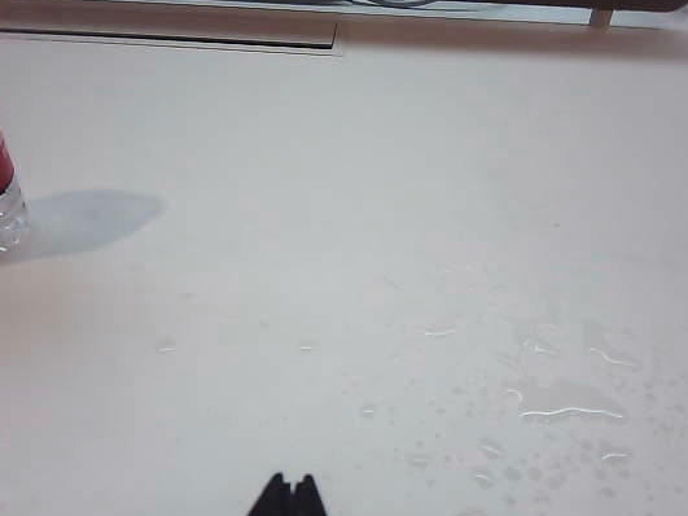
> Give me the depth of pixel [667, 18]. In cm, please.
76.2
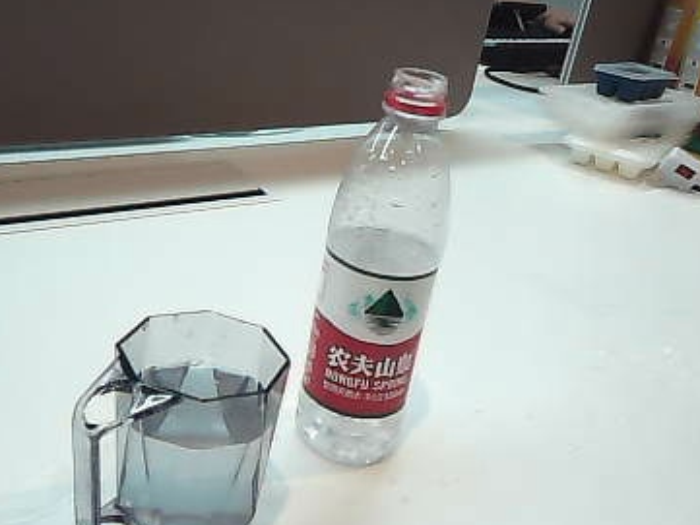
> Give me the depth of the table at pixel [600, 392]. In cm, please.
65.2
